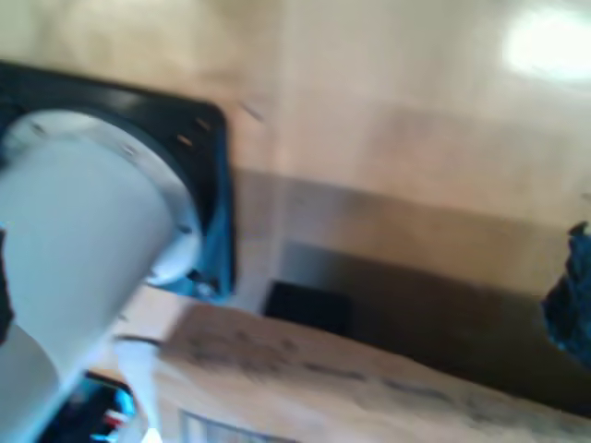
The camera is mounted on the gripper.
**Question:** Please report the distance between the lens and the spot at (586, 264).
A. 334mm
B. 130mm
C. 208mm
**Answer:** B.

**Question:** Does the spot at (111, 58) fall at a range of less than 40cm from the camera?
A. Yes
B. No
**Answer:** A.

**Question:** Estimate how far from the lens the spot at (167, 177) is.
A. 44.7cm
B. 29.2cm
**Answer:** B.

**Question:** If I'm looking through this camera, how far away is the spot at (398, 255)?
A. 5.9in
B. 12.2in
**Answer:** B.

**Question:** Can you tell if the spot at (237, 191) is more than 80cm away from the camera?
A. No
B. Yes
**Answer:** A.

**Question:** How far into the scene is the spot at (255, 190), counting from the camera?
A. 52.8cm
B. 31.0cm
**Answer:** B.

